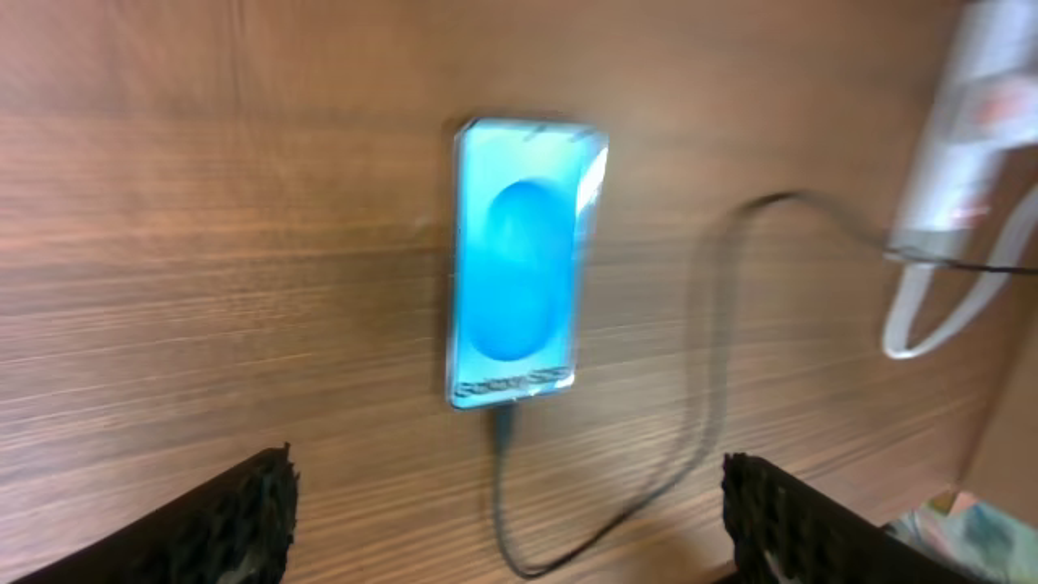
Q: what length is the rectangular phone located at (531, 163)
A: 14.5cm
